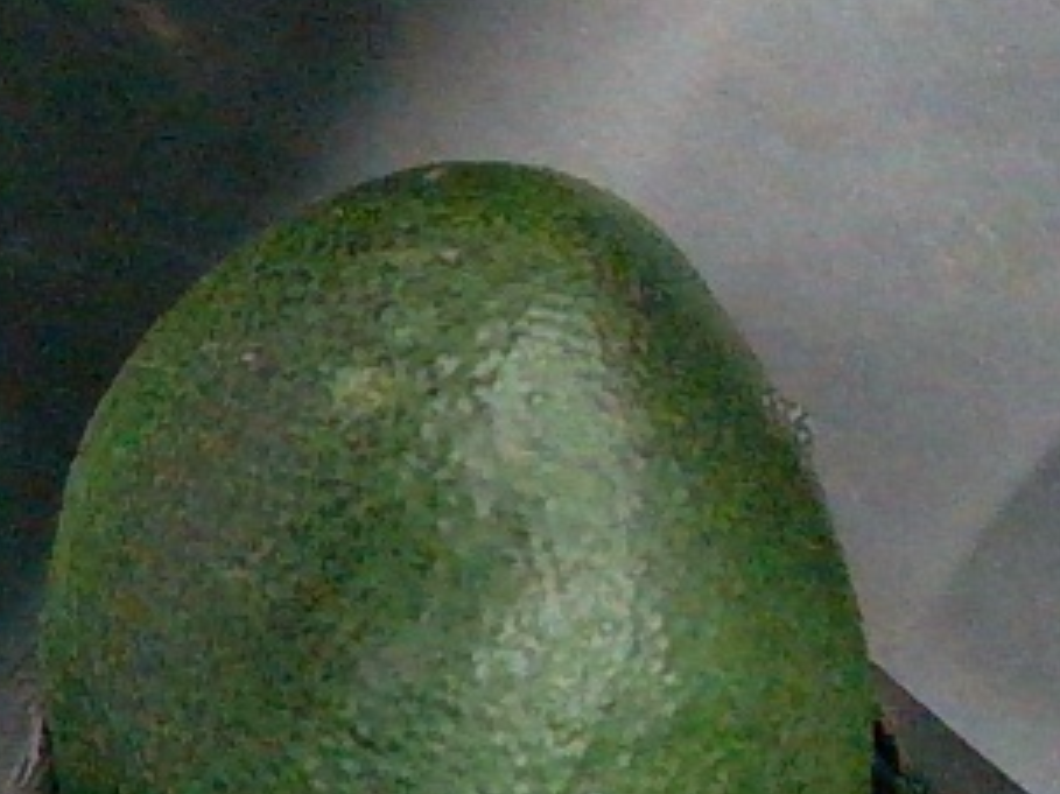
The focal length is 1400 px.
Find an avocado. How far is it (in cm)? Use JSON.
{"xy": [460, 687], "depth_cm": 7.4}
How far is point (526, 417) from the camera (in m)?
0.08
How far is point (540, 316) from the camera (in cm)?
7.9
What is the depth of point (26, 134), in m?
0.22
